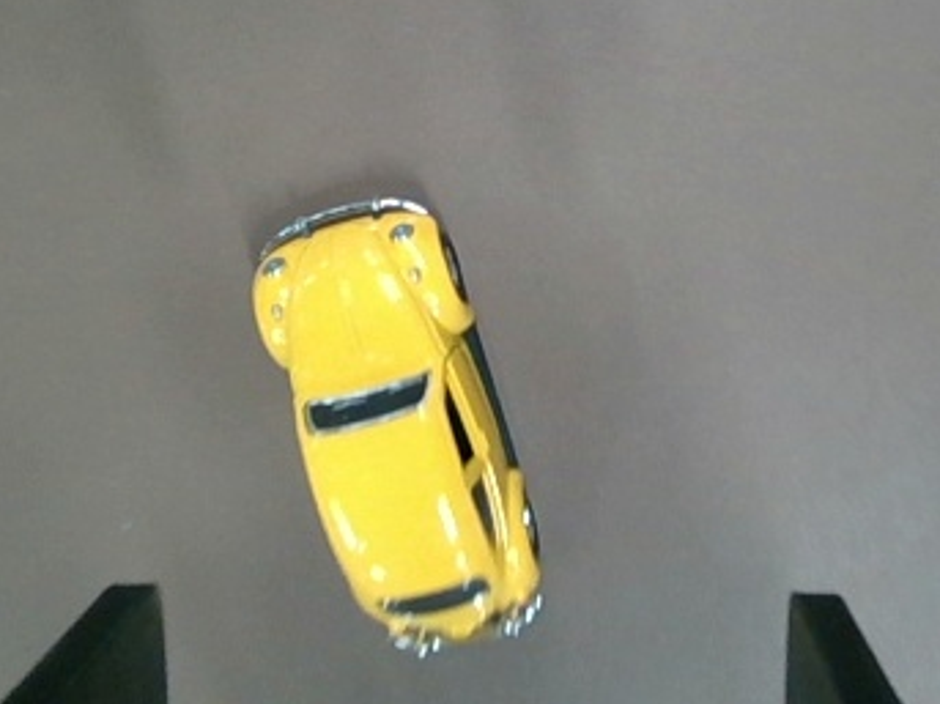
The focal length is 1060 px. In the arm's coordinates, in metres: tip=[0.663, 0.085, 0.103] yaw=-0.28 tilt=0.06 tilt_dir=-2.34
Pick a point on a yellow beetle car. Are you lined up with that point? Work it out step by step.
Yellow beetle car: at (401, 434)
Where the gripper would land: (518, 398)
Offset right in the picture: about -0.024 m
Offset up in the picture: about 0.004 m
Picture right, in the arm's axes = (cos(yaw), sin(yaw)) = (cos(-0.28), sin(-0.28)) = (0.961, -0.276)
Picture up, in the arm's axes = (-sin(yaw), cos(yaw)) = (0.276, 0.961)
Move = offset right * picture right + offset up * picture up = -0.024 * (0.961, -0.276) + 0.004 * (0.276, 0.961) = (-0.022, 0.010) m
Target = tip + move = (0.663, 0.085) + (-0.022, 0.010) = (0.641, 0.095) m
Distance to move = sqrt((-0.022)^2 + 0.010^2) = 0.024 m
Lined up (within 0.02 m)? 0.024 >= 0.02, so no
